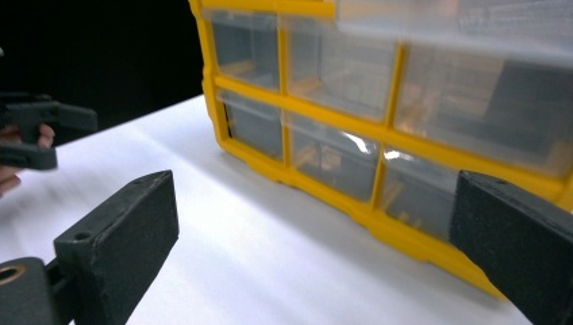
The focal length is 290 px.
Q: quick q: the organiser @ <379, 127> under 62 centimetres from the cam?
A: yes
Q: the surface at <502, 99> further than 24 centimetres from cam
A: no
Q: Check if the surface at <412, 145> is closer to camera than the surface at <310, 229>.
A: yes
